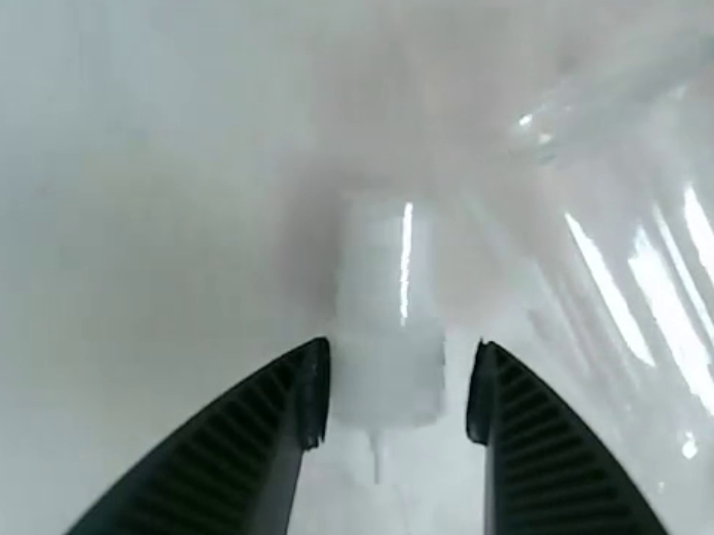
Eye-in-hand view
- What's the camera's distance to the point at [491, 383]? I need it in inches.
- 4.7 in
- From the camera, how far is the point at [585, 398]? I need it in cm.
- 14.1 cm
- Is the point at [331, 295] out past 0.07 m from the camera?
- yes
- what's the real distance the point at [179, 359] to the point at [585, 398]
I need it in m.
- 0.086 m
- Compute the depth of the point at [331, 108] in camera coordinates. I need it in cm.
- 12.5 cm
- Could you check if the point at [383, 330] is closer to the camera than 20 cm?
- yes
